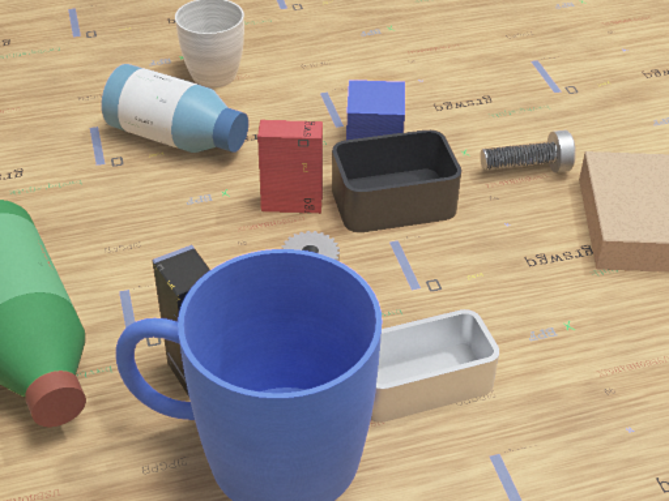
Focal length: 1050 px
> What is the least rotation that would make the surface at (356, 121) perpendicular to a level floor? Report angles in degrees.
0°
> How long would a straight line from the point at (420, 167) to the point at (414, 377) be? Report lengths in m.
0.223 m
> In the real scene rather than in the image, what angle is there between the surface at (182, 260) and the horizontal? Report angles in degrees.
0°
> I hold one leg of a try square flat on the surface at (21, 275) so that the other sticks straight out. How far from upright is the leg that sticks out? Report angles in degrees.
13°
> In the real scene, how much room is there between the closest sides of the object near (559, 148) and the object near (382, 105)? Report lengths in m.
0.057 m
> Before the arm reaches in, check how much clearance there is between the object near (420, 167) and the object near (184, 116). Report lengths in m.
0.076 m
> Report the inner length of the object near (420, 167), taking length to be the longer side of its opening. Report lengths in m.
0.076 m
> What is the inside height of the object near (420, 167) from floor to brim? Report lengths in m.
0.034 m
